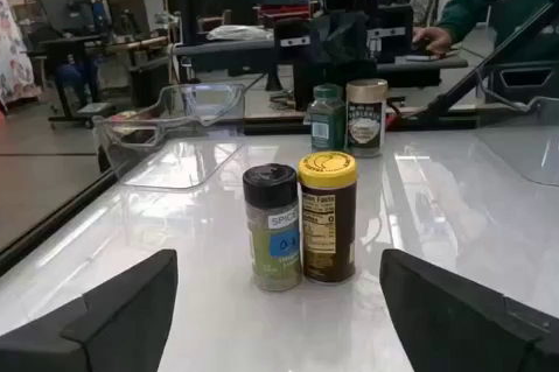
left or right the yellow-lidded jar located at (327, 169) ... Right
